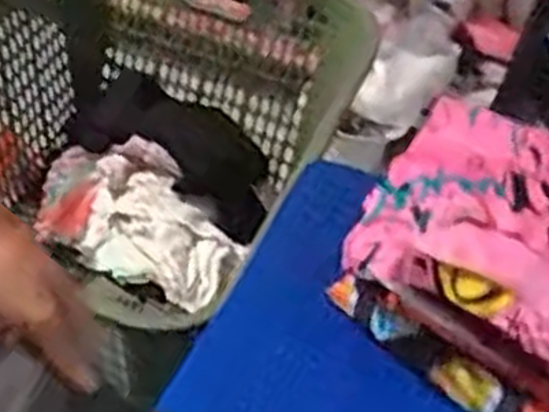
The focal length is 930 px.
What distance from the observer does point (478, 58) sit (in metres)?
2.179

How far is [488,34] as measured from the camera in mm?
2176

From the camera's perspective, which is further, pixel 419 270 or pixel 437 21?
pixel 437 21

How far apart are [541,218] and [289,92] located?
0.567 metres

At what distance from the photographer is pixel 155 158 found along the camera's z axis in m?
1.139

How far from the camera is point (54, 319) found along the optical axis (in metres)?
0.555

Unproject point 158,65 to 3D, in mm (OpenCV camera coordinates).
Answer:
(-160, -193, 1270)

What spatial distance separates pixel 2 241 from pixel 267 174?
2.431 ft

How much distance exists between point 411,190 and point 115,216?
53.2cm

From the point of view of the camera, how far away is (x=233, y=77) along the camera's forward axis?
122.1 centimetres

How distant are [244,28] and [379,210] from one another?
541 millimetres

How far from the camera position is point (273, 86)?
120.6cm

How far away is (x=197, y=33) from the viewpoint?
1213mm

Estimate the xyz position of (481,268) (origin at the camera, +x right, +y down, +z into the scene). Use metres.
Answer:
(0.137, 0.043, 0.655)

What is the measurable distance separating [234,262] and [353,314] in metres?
0.409

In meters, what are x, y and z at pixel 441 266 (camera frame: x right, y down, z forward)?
(0.111, 0.041, 0.653)

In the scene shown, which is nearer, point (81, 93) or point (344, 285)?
point (344, 285)

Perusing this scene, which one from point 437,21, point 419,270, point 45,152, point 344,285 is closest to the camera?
point 419,270

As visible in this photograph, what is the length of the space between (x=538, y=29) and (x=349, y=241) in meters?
1.912

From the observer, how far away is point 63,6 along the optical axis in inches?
51.76

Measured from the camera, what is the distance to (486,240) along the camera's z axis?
66.1cm

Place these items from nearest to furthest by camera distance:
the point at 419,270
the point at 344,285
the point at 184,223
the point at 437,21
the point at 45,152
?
the point at 419,270, the point at 344,285, the point at 184,223, the point at 45,152, the point at 437,21

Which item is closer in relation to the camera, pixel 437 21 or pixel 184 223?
pixel 184 223
